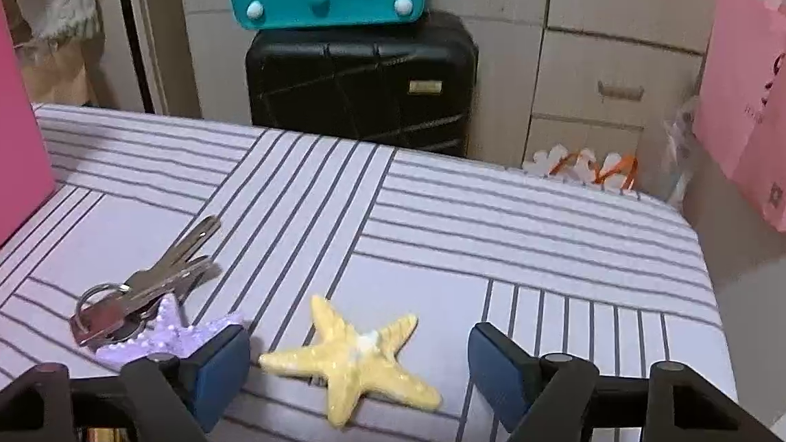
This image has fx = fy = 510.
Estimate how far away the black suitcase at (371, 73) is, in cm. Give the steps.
Real size: about 35.0 cm
Opposite edges: (246, 58), (473, 86)
Size in the image = sqrt((473 - 246)^2 + (86 - 58)^2) = 229 px
Distance from the camera = focal length * real size / size in the image = 510 * 35.0 / 229 = 77.9 cm
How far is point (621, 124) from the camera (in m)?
0.95
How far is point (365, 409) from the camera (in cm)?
14.7
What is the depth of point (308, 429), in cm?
14.2
